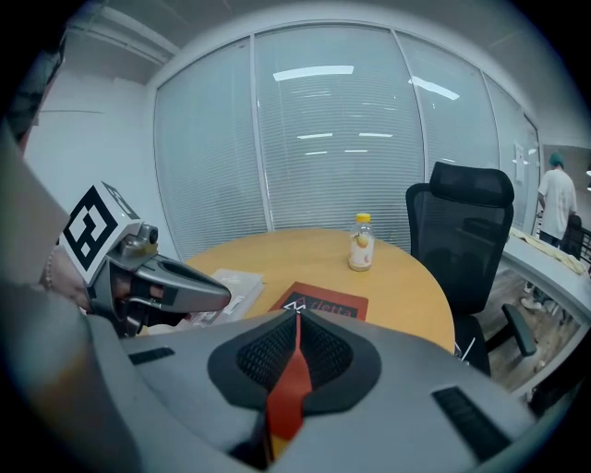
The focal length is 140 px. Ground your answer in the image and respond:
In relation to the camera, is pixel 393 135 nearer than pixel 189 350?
No

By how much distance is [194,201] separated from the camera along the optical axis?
96.3cm

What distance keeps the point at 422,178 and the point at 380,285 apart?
2.963 ft

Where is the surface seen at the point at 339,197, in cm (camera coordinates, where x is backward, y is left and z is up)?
(-84.3, -26.7, 26.6)

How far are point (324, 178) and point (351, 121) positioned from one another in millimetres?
404

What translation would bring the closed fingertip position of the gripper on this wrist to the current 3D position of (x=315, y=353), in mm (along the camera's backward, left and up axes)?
(30, -19, -22)

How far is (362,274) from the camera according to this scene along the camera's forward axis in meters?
0.38

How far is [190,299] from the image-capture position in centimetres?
10.8

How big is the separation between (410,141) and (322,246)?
0.90 metres

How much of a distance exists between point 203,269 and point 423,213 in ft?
3.15

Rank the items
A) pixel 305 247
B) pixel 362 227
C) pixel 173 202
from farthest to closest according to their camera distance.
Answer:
pixel 173 202 → pixel 305 247 → pixel 362 227

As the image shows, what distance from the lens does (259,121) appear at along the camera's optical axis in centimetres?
72.8

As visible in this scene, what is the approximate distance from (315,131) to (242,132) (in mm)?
479

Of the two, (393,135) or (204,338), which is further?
(393,135)

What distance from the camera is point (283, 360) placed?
77 millimetres

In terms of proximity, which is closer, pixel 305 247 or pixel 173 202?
pixel 305 247

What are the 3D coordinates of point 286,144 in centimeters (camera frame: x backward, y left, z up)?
(-77.0, 6.5, 59.0)

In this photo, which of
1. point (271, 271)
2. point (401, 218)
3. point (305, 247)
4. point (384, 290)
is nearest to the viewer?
point (384, 290)

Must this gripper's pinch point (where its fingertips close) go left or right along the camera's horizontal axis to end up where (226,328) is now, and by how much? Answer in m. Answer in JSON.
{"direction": "left", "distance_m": 0.032}

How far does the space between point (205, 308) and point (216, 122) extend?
3.921ft

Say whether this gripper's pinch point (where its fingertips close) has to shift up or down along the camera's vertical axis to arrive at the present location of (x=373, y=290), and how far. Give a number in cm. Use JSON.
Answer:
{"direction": "down", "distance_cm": 7.6}

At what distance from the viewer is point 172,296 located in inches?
3.69

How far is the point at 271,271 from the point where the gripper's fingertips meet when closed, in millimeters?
359

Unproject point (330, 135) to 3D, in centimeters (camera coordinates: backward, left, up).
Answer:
(-71.8, -19.9, 62.8)

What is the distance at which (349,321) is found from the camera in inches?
2.99

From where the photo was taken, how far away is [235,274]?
1.219ft

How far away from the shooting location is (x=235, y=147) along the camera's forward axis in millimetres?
801
